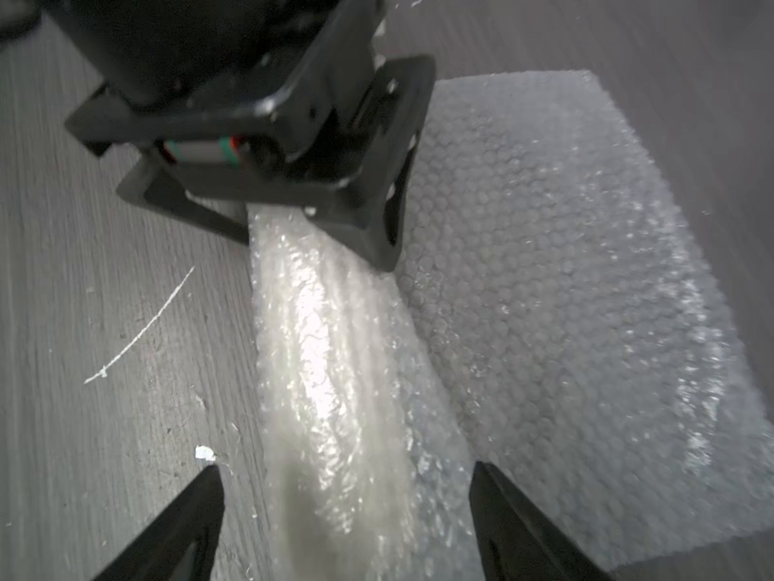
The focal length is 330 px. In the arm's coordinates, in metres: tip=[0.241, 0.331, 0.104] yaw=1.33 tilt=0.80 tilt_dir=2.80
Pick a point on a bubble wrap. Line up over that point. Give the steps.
Bubble wrap: at (509, 235)
Where the gripper would land: (341, 449)
Offset right in the picture ~ 0.103 m
Offset up in the picture ~ 0.118 m
Picture right, in the arm's axes = (cos(yaw), sin(yaw)) = (cos(1.33), sin(1.33)) = (0.238, 0.971)
Picture up, in the arm's axes = (-sin(yaw), cos(yaw)) = (-0.971, 0.238)
Move = offset right * picture right + offset up * picture up = 0.103 * (0.238, 0.971) + 0.118 * (-0.971, 0.238) = (-0.090, 0.128) m
New position = tip + move = (0.241, 0.331) + (-0.090, 0.128) = (0.151, 0.459) m
Distance to move = sqrt((-0.090)**2 + 0.128**2) = 0.156 m
Lined up already (within 0.02 m)? 0.156 >= 0.02, so no
